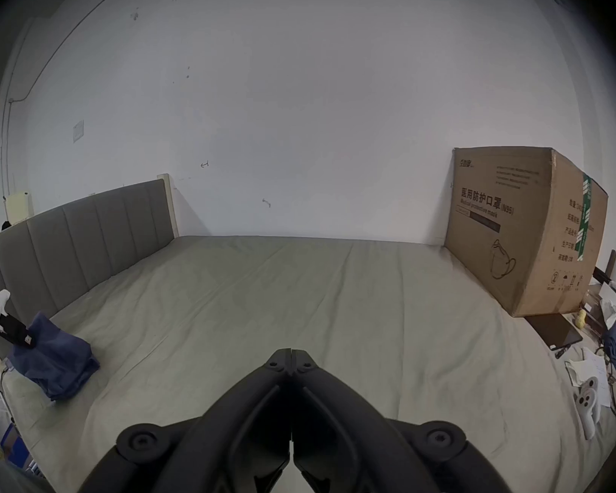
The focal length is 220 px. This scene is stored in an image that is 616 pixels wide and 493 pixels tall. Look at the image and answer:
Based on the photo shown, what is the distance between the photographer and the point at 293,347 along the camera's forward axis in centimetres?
39.5

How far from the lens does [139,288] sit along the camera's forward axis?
56.9 centimetres

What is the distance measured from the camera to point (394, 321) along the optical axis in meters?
0.467

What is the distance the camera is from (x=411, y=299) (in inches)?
21.69

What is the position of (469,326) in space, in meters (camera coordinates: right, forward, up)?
(0.419, 0.427, -0.192)

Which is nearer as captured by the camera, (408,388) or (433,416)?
(433,416)

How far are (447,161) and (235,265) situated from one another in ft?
3.515

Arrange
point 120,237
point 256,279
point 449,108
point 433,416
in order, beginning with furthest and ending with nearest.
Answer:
1. point 449,108
2. point 120,237
3. point 256,279
4. point 433,416

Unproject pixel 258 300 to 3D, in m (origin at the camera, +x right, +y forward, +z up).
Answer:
(-0.131, 0.547, -0.143)

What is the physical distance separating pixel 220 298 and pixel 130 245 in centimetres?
64.1

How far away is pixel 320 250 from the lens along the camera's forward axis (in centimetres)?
88.8

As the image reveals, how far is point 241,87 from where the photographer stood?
84.7 centimetres

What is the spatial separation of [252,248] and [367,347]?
673 millimetres

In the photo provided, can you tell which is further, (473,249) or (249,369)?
(473,249)

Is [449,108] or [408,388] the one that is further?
[449,108]

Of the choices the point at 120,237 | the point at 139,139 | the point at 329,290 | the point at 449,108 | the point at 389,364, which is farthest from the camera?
the point at 139,139

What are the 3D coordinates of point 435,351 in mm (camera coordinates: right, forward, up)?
(272, 365, -212)

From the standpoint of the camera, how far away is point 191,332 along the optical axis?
16.18 inches

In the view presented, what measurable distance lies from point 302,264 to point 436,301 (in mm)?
460

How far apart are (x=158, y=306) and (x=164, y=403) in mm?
328

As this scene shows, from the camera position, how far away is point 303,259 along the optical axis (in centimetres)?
80.0

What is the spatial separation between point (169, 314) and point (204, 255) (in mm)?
417

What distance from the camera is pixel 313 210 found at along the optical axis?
103.7 centimetres
